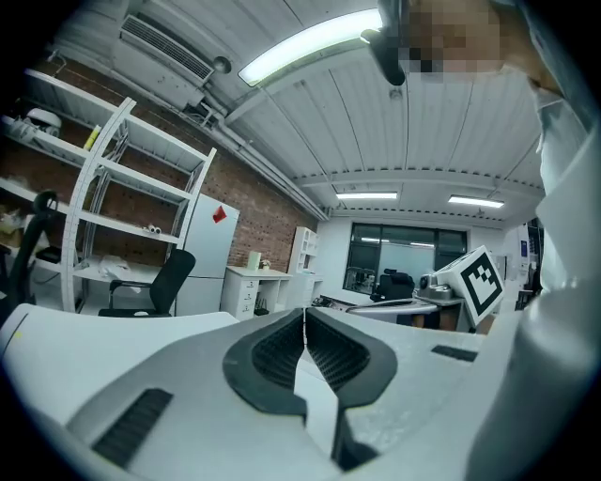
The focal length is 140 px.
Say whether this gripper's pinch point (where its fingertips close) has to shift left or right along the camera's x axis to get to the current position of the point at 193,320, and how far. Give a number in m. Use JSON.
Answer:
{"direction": "left", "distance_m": 0.424}

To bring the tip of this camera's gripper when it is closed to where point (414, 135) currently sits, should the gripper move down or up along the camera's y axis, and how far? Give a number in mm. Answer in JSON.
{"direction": "up", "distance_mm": 1441}

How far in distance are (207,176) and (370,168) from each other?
9.014 feet

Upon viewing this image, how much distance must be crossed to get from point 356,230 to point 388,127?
3.401 metres

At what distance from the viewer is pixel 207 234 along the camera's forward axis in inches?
52.73

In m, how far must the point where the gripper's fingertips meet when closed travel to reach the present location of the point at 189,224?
1.567

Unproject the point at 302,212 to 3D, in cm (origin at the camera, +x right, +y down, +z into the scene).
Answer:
(3.2, -76.0, 405.9)

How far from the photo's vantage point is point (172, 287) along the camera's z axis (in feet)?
2.088

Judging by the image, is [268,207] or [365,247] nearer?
[268,207]

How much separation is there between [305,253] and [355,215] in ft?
6.482

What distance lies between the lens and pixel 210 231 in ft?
4.497

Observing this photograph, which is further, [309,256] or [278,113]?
[309,256]

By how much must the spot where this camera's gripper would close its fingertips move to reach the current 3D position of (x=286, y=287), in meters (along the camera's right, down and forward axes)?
(-0.311, 0.948, 2.689)

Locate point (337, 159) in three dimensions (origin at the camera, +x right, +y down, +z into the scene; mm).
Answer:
(642, -1431, 2309)

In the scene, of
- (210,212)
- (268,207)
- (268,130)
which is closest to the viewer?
(210,212)

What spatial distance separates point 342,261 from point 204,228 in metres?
3.871

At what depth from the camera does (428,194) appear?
8.071 feet

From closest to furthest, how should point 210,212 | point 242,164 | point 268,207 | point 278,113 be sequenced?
1. point 210,212
2. point 278,113
3. point 242,164
4. point 268,207

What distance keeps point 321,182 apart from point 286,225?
133.4 centimetres

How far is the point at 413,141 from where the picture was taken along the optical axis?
1437 millimetres

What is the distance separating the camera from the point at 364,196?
263.0cm

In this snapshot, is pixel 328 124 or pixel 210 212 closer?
pixel 210 212

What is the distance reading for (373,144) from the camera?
176.3 centimetres

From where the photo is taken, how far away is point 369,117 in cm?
135.8

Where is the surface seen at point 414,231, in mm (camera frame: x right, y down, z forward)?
(3450, -227, 3674)

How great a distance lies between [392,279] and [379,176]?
6.315 feet

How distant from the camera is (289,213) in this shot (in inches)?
139.31
